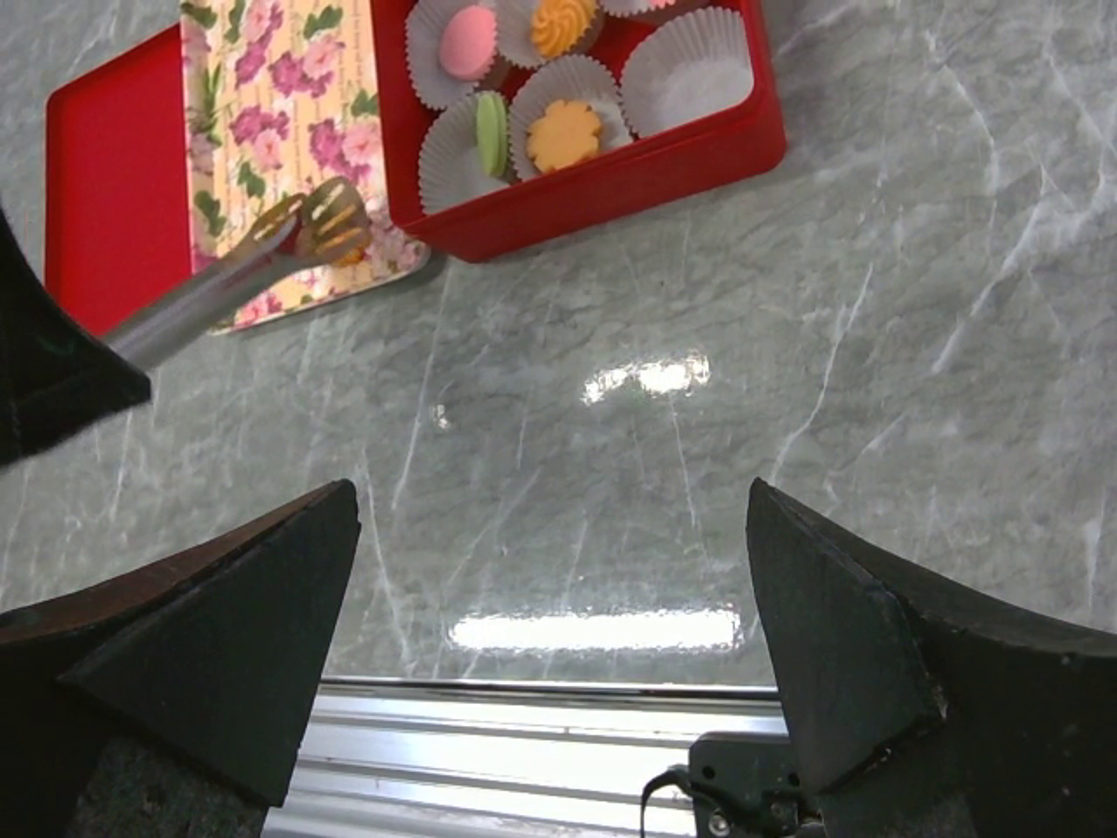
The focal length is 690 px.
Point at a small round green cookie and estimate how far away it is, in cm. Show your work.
Location: (491, 103)
Endpoints: (491, 93), (491, 175)
Apparent size = 175 − 93 = 82 px
Physical size ≈ 4.3 cm
Depth = focal length × physical size / apparent size = 690 × 4.3 / 82 = 36.2 cm
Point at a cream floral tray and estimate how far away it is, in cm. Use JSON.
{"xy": [276, 70], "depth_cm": 49.5}
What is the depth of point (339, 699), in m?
0.440
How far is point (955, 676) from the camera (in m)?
0.066
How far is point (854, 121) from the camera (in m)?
0.326
